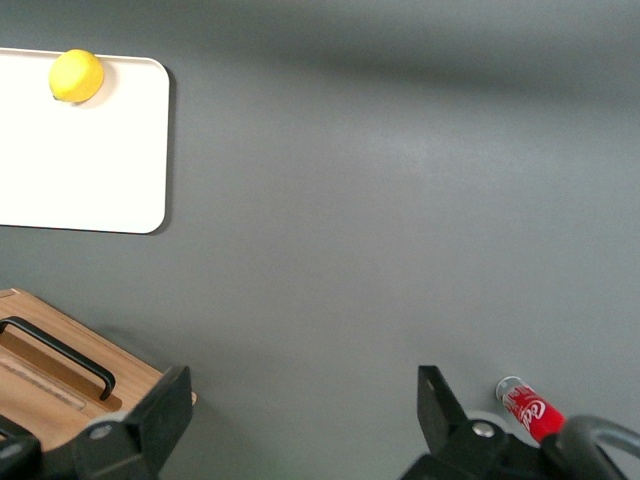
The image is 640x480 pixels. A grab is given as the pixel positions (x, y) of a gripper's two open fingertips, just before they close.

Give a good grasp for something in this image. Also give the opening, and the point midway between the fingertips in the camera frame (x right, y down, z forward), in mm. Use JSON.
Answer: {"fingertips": [[75, 110], [87, 49]], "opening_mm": 90, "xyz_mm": [-357, -236, 561]}

